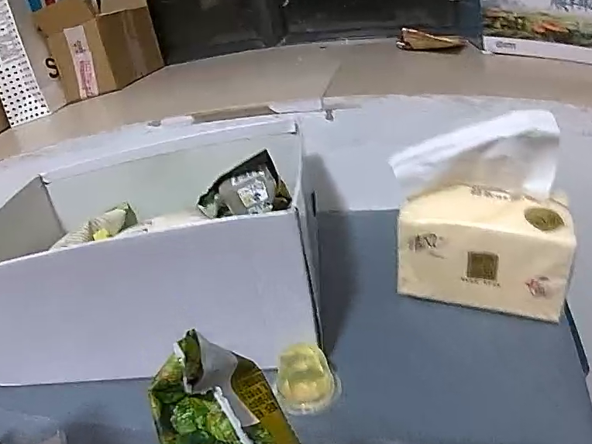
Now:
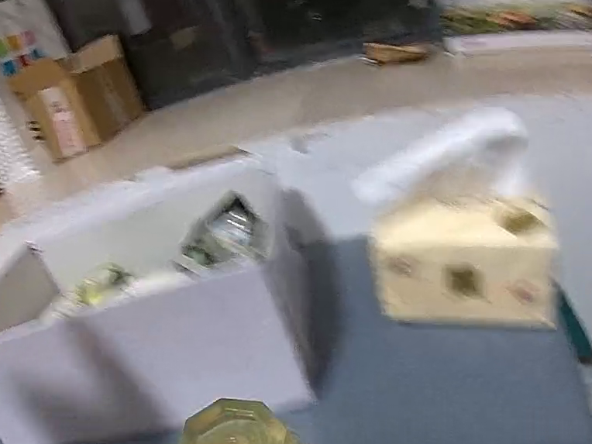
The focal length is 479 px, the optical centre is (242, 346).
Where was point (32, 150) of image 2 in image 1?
[47, 87]
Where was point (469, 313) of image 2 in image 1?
[481, 300]
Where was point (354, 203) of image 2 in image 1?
[381, 177]
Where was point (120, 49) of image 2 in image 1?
[146, 0]
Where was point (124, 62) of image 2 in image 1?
[148, 13]
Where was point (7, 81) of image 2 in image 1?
[31, 16]
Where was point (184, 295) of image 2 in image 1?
[202, 241]
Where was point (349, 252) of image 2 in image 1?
[365, 225]
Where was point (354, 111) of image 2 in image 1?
[387, 90]
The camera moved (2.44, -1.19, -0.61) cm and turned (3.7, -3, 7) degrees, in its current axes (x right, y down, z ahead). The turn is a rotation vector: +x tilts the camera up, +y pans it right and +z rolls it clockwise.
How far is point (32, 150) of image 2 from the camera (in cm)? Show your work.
Same point in image 1: (47, 87)
Lens distortion: too large to triangulate
Depth ≈ 81.5 cm
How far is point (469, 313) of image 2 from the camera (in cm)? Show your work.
Same point in image 1: (481, 300)
Lens distortion: too large to triangulate
Depth ≈ 32.1 cm
